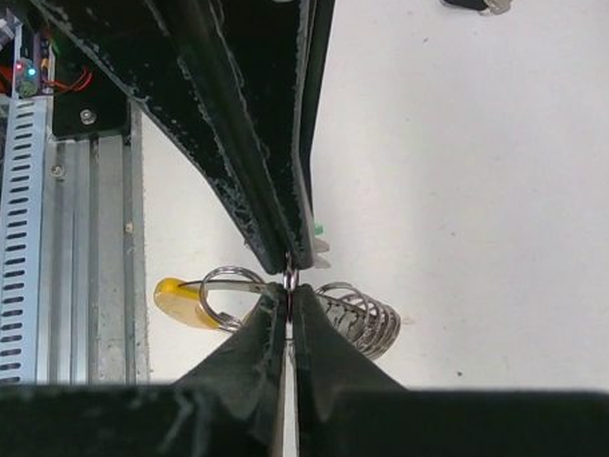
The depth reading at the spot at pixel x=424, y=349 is 0.393 m.
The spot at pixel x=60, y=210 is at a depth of 0.442 m.
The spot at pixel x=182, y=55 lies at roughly 0.089 m from the camera.
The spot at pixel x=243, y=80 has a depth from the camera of 0.093 m.
